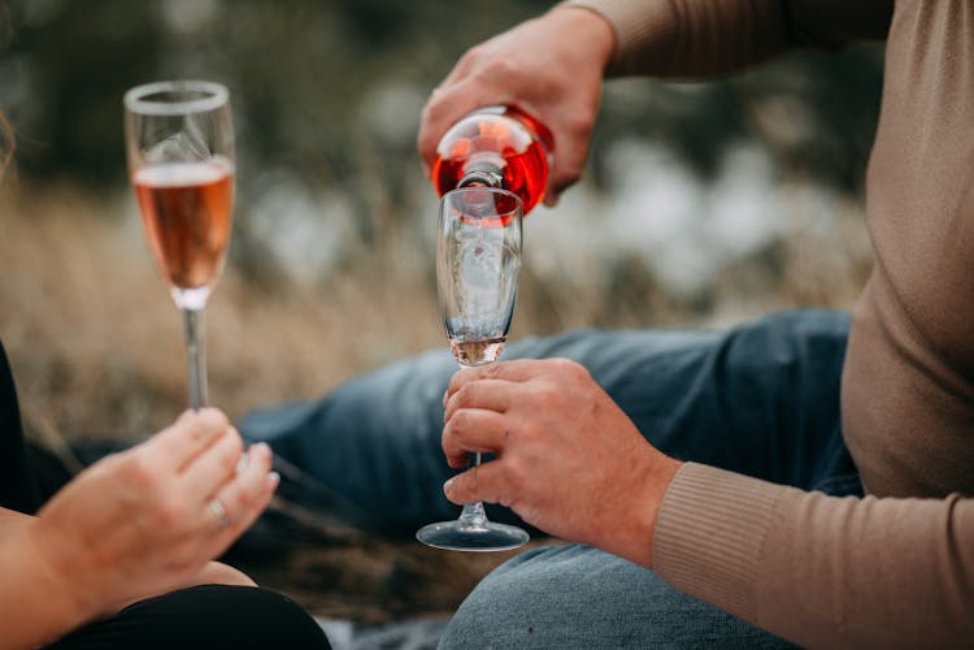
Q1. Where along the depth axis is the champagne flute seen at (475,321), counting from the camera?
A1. It's roughly 1060 millimeters from the lens.

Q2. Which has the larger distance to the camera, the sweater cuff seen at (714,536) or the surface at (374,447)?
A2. The surface at (374,447) is the farther one.

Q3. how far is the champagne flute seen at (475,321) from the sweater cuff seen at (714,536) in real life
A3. Straight line: 197 millimeters.

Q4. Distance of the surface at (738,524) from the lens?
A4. The depth is 968 millimeters.

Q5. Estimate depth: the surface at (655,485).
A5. 994 millimeters or so.

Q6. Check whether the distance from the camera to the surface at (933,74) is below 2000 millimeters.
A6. Yep

